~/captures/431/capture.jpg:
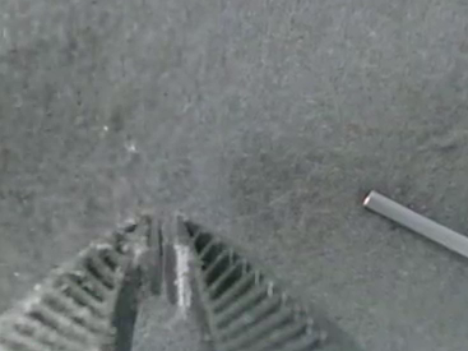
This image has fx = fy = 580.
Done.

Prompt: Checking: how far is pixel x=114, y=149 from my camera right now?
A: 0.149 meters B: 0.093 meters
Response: A

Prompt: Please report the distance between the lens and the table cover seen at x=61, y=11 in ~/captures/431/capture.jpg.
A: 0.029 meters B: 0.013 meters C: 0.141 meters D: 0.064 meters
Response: C

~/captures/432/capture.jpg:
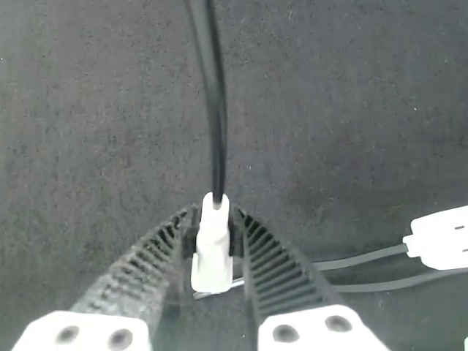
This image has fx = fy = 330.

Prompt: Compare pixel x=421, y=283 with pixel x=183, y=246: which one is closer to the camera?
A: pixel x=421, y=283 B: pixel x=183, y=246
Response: B

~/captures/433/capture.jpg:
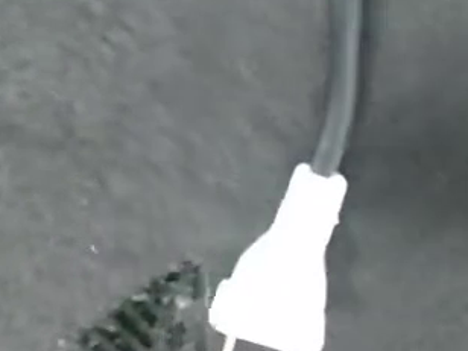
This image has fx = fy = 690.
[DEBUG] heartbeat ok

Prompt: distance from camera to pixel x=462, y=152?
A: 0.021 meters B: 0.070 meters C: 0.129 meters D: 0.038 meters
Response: C

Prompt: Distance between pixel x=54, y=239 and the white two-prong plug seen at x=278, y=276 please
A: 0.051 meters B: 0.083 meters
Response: A

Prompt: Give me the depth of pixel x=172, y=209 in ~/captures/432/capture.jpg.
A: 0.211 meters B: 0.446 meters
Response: A

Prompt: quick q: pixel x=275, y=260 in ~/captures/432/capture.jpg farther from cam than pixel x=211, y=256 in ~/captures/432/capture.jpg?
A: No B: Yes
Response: A

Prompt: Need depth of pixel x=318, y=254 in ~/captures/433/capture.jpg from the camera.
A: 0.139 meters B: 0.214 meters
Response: A

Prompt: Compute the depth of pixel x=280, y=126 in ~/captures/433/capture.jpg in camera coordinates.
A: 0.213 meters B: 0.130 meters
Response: B

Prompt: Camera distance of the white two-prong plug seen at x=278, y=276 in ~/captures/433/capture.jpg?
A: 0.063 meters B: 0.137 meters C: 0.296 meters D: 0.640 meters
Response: B

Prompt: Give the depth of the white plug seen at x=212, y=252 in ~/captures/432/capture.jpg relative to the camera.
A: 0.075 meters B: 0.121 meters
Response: B

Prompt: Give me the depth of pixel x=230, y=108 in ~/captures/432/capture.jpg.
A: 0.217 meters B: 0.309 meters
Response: A

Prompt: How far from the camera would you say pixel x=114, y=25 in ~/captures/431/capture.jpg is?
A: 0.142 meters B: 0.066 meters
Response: A

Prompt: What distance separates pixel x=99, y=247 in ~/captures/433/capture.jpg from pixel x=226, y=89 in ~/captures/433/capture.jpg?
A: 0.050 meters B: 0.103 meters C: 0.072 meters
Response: A

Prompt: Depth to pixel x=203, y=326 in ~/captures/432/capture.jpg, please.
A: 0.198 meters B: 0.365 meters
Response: A

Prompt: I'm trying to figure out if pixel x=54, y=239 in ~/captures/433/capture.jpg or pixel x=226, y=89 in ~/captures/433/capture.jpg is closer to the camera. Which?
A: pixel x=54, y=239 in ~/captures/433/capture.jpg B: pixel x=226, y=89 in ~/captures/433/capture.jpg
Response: B

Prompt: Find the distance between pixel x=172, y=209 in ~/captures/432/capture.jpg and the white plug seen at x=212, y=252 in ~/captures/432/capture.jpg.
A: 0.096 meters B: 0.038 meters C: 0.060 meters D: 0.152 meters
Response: A

